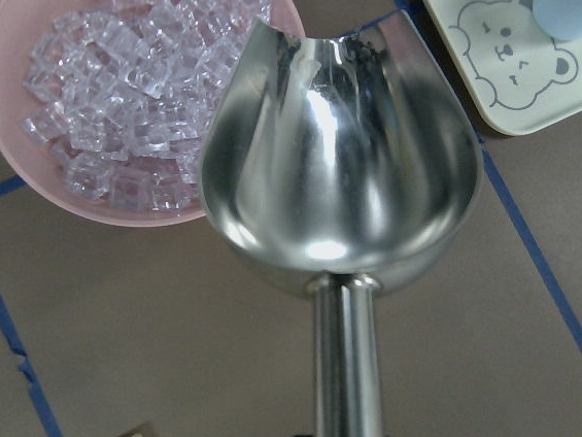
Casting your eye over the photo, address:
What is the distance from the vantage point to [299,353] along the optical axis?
0.374 metres

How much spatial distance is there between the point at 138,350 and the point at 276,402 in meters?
0.113

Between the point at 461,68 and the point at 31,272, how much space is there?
38.0 centimetres

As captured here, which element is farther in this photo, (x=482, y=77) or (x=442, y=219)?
(x=482, y=77)

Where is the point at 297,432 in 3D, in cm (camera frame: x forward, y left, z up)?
(36.9, -0.5, -16.4)

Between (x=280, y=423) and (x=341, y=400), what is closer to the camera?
(x=341, y=400)

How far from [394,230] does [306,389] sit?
25.8 centimetres

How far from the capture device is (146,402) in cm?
36.8

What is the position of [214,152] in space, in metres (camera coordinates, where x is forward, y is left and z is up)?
(0.158, 0.025, 0.022)

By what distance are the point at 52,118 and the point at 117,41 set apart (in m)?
0.069

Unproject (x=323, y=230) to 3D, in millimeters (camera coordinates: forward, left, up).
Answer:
(154, -11, -4)

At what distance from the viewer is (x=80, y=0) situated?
330 mm

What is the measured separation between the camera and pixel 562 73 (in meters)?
0.399

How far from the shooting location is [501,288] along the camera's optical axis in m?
0.384

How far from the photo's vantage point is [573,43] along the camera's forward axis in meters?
0.402

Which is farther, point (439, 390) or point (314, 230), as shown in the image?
point (439, 390)

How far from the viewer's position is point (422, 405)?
374mm

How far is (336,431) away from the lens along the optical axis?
4.14 inches

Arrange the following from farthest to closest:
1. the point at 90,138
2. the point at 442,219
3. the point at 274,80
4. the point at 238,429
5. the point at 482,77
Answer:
1. the point at 482,77
2. the point at 238,429
3. the point at 90,138
4. the point at 274,80
5. the point at 442,219

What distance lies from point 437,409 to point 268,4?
0.325 metres

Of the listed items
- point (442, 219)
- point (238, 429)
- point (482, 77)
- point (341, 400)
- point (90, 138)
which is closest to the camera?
point (341, 400)

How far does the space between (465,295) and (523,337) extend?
0.189ft

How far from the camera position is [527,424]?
375mm
